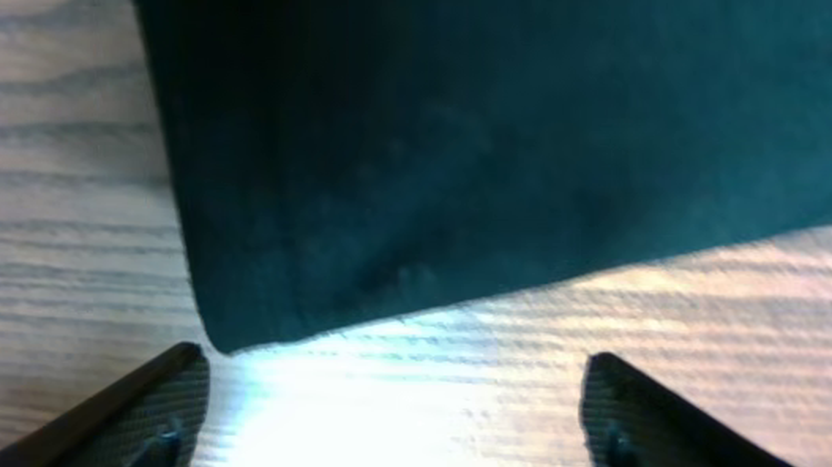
Under 4.4cm from my fingertips to the fabric at (502, 100)?

Nope.

